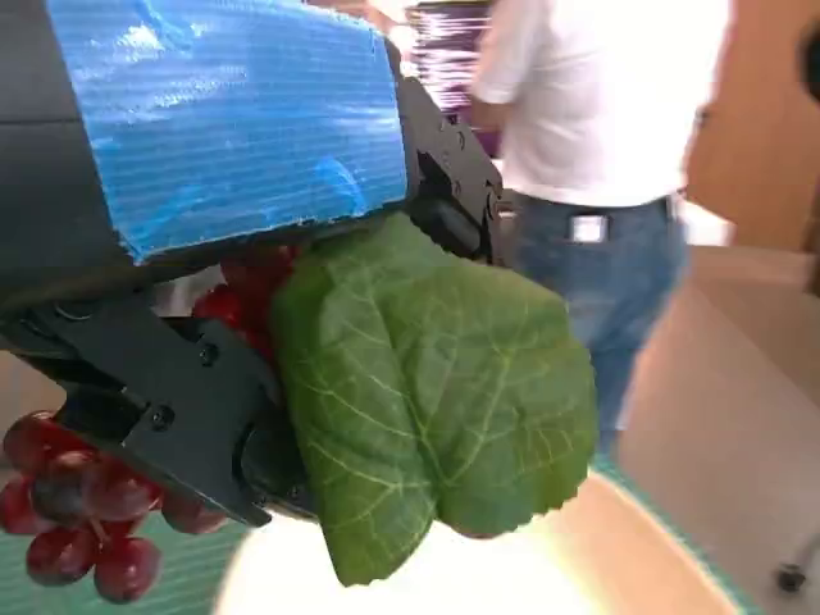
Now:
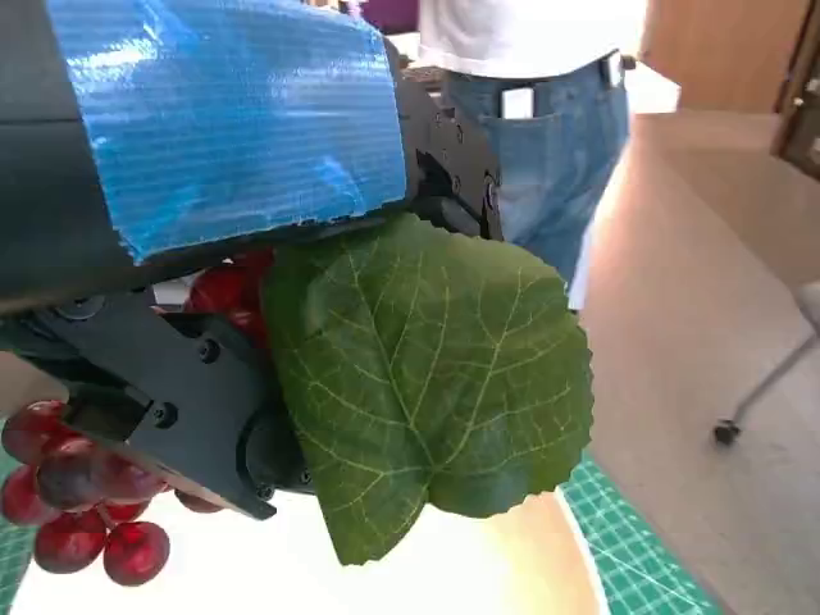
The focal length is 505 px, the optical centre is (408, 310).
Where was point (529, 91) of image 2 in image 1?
[598, 219]
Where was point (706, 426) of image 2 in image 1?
[766, 568]
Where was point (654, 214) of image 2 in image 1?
[692, 340]
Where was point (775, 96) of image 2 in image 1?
[804, 236]
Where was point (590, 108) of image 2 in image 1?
[652, 238]
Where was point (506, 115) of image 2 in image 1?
[575, 238]
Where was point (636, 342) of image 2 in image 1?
[681, 469]
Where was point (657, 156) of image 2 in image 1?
[692, 285]
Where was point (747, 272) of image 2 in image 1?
[794, 406]
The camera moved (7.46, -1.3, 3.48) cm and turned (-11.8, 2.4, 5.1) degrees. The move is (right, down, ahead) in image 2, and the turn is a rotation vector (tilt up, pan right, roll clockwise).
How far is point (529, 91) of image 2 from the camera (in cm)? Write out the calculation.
Match in image 1: (598, 219)
Lens distortion: small
Corrected for the turn = (598, 219) rotated by (11.8, -2.4, -5.1) degrees = (572, 91)
Shift in x = 572 - 529 = 43 px
Pixels from centre = 572 - 408 = 164 px
Depth = (focal length * move right - pixels from centre * move ahead) / shift = (505 * 7.46 - 164 * 3.48) / 43 = (3767.3 - 570.72) / 43 = 3196.58 / 43 = 74.3 cm
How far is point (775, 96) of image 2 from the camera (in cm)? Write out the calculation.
Match in image 1: (804, 236)
Lens distortion: small
Corrected for the turn = (804, 236) rotated by (11.8, -2.4, -5.1) degrees = (780, 93)
Shift in x = 780 - 775 = 5 px, too small to triangulate
Estimated depth ~ 307.1 cm
